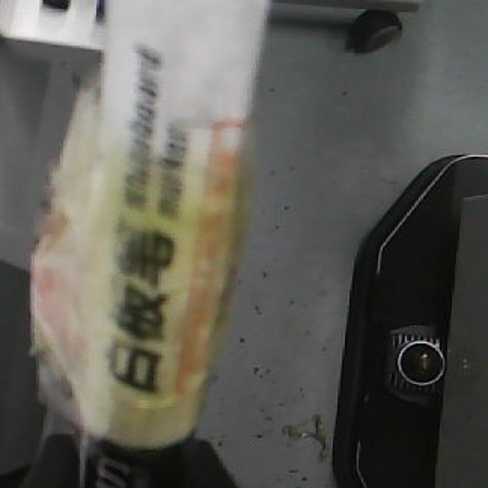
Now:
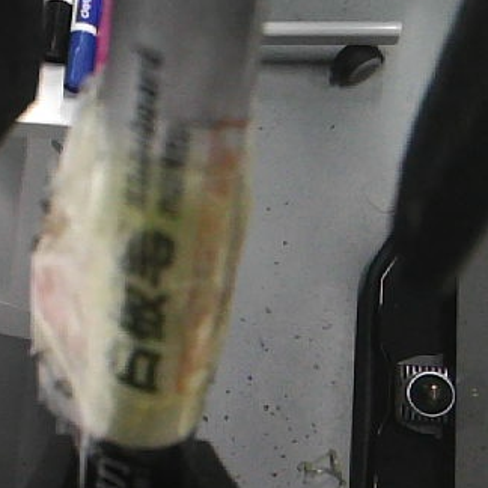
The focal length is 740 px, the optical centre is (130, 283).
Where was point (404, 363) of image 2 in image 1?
[396, 332]
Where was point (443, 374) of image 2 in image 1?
[435, 344]
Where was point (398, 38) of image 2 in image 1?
[418, 6]
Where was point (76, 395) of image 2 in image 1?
moved
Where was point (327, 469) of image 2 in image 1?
[312, 432]
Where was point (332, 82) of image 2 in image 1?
[348, 47]
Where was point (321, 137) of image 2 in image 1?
[331, 104]
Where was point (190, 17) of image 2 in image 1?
moved
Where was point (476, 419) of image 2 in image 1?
[465, 389]
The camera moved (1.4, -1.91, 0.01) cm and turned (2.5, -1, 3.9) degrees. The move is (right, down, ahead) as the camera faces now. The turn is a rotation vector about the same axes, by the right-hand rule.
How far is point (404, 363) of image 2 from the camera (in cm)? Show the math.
In image 1: (396, 332)
Lens distortion: small
Without the rotation = (396, 332) rotated by (-2.5, 1, -3.9) degrees = (415, 346)
Disparity in y = 346 − 363 = -17 px
Pixels from centre = 346 − 283 = 63 px
Depth = (focal length × move down − pixels from centre × move ahead) / disparity = (740 × (-1.91) − 63 × 0.01) / (-17) = (-1413.4 − 0.63) / (-17) = -1414.03 / (-17) = 83.2 cm
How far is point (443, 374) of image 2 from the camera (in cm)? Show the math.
In image 1: (435, 344)
Lens distortion: small
Without the rotation = (435, 344) rotated by (-2.5, 1, -3.9) degrees = (456, 356)
Disparity in y = 356 − 374 = -18 px
Pixels from centre = 356 − 283 = 73 px
Depth = (focal length × move down − pixels from centre × move ahead) / disparity = (740 × (-1.91) − 73 × 0.01) / (-18) = (-1413.4 − 0.73) / (-18) = -1414.13 / (-18) = 78.6 cm
